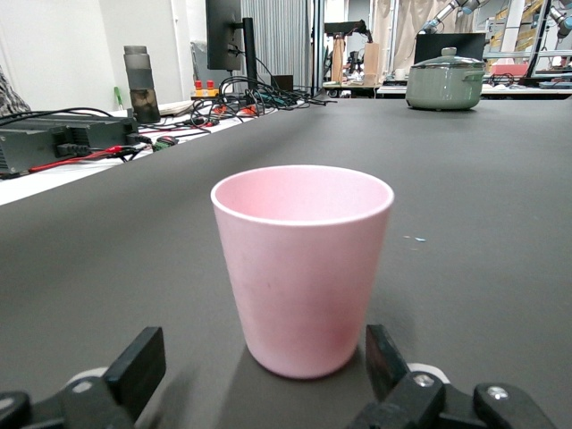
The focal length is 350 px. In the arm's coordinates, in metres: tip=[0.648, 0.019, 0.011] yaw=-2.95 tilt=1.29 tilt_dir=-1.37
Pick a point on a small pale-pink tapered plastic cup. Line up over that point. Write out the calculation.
Small pale-pink tapered plastic cup: pixel (301, 264)
Spot straight below the gripper: (267, 358)
Gap right in the picture: about 0.016 m
Gap up in the picture: about -0.026 m, after correcting for the viewing angle (in raw pixels, the point is above the landing spot)
Picture right, in the arm's axes = (cos(yaw), sin(yaw)) = (cos(-2.95), sin(-2.95)) = (-0.982, -0.190)
Picture up, in the arm's axes = (-sin(yaw), cos(yaw)) = (0.190, -0.982)
Move = gap right * picture right + gap up * picture up = 0.016 * (-0.982, -0.190) + (-0.026) * (0.190, -0.982) = (-0.021, 0.022) m
New position = tip + move = (0.648, 0.019) + (-0.021, 0.022) = (0.627, 0.041) m
Length of the move = sqrt((-0.021)^2 + 0.022^2) = 0.030 m
Already lined up (within 0.02 m)? 0.030 >= 0.02, so no
